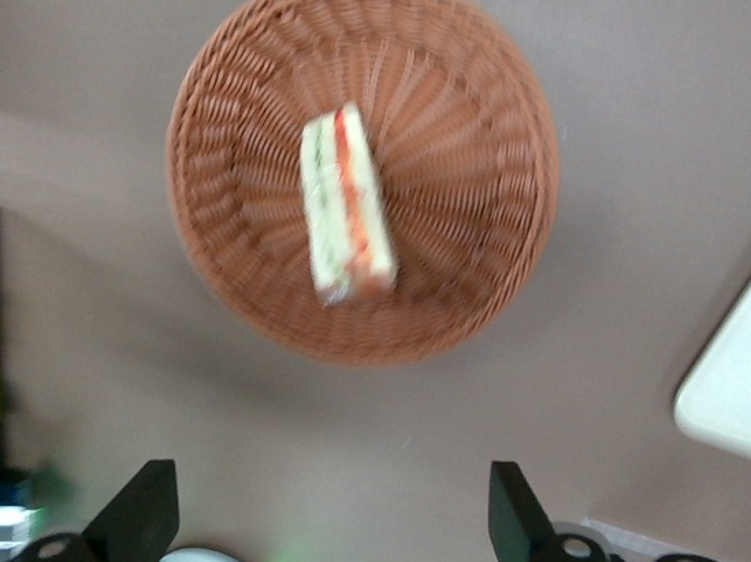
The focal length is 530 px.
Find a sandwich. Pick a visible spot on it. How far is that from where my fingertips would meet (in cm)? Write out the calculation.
Where the fingertips would meet: at (337, 468), depth ≈ 16.3 cm
Sandwich: at (348, 203), depth ≈ 36.1 cm
Ahead = object depth - fingertip depth = 36.1 - 16.3 = 19.8 cm
Right of the fingertips ≈ -0.8 cm
Down from the fingertips ≈ -11.7 cm
Straight-line distance = √(ahead² + right² + down²) = √(19.8² + (-0.8)² + (-11.7)²) = 23.0 cm
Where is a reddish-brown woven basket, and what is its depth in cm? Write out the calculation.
Position in the image: (211, 127)
Opposite edges: (168, 166), (557, 166)
Apparent span = 557 - 168 = 389 px
Actual span ≈ 28.9 cm
Distance from the camera = focal length × actual span / apparent span = 530 × 28.9 / 389 = 39.4 cm
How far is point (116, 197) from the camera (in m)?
0.481
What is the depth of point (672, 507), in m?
0.532
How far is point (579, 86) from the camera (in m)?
0.397
